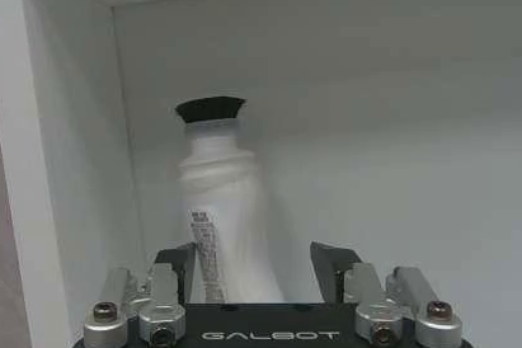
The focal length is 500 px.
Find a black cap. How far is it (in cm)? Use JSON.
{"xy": [211, 109], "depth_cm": 22.2}
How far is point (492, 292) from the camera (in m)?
0.258
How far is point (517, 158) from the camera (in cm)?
25.1
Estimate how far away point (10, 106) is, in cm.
18.5
